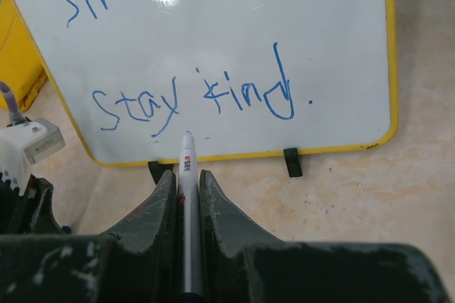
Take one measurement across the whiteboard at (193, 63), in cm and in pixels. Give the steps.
Real span ≈ 34.8 cm
Edge pixels: (44, 63), (394, 63)
Span in pixels = 394 - 44 = 350 px
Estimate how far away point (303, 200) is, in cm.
30.8
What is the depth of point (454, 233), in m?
0.250
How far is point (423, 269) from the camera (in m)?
0.032
